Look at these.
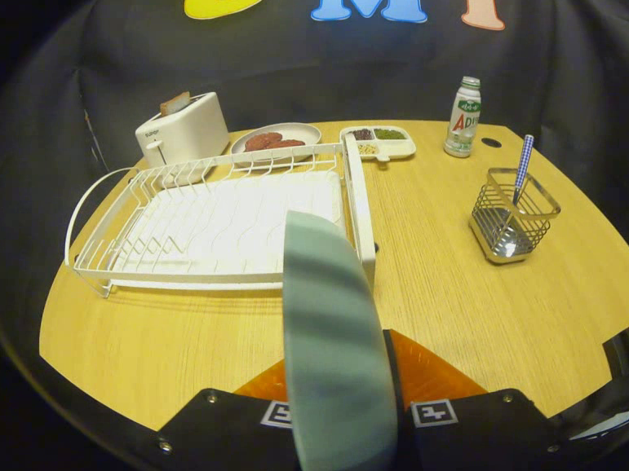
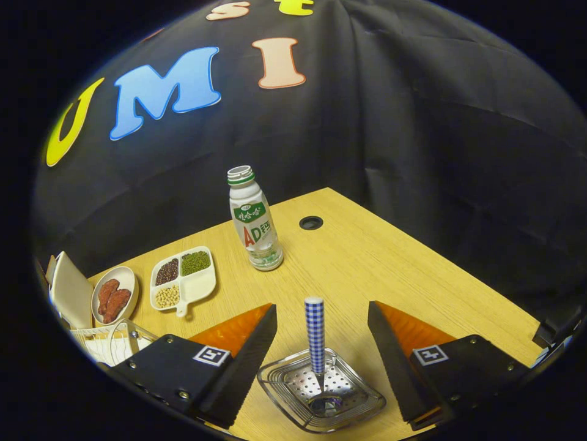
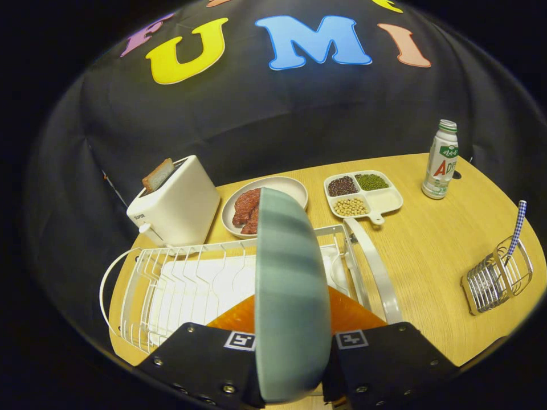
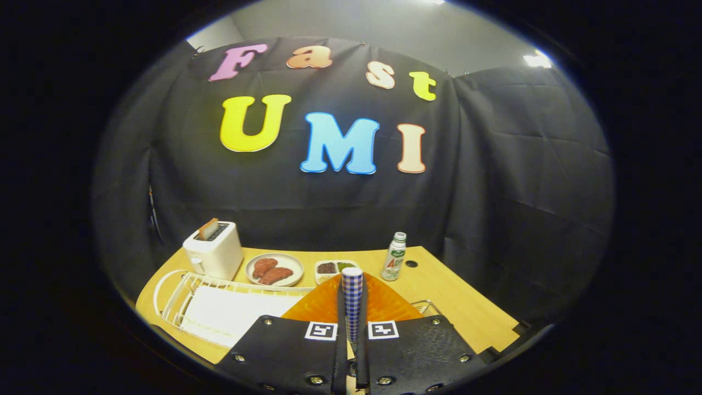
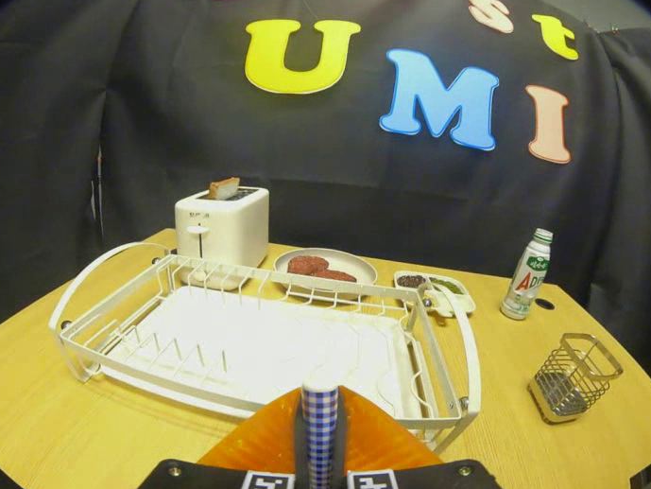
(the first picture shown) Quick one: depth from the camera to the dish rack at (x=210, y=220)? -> 39.7cm
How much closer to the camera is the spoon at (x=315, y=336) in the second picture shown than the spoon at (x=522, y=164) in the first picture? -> 13.8cm
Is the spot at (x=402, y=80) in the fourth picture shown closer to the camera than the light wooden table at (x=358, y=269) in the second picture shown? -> no
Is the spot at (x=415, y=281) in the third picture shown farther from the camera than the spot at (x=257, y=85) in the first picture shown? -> no
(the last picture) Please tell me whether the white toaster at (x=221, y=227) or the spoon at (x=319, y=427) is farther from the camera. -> the white toaster
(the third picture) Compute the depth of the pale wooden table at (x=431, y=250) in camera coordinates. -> 21.8cm
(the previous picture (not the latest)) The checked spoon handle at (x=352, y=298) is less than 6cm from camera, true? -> no
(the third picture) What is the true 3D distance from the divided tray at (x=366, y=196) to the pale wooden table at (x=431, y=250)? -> 18.7cm
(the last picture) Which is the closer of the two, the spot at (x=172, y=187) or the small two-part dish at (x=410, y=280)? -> the small two-part dish at (x=410, y=280)
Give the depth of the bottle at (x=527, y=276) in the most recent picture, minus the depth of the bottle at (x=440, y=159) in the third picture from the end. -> 24.4cm
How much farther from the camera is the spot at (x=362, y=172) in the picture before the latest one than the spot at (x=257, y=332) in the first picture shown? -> 54.8cm
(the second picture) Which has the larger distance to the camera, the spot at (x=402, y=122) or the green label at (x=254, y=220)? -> the spot at (x=402, y=122)
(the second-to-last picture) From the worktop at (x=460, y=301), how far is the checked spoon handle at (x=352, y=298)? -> 53.4cm
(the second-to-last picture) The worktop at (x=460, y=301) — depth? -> 41.1cm
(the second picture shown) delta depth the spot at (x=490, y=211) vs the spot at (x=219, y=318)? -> 13.9cm
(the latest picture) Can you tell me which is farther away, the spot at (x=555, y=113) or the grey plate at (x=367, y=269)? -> the spot at (x=555, y=113)
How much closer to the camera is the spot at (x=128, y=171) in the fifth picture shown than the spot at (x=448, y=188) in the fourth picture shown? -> 21.2cm
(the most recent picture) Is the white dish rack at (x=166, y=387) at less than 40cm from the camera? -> yes
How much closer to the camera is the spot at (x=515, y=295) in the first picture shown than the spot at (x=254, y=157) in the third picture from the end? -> 35.3cm
